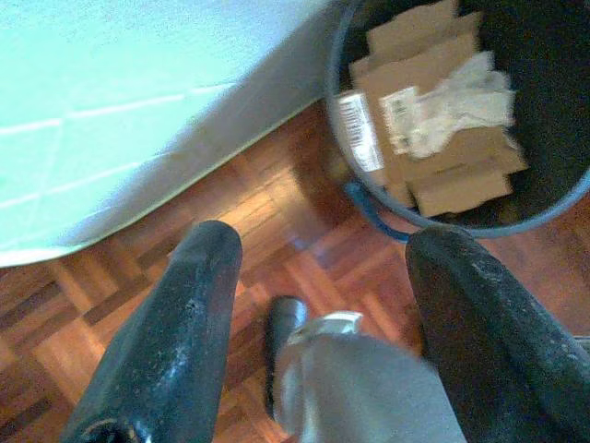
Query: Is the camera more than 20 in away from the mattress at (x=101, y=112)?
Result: no
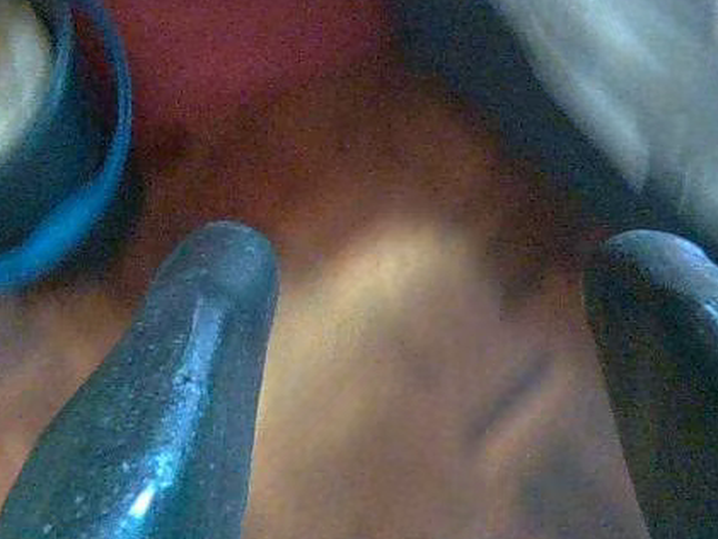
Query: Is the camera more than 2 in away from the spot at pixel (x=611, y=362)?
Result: yes
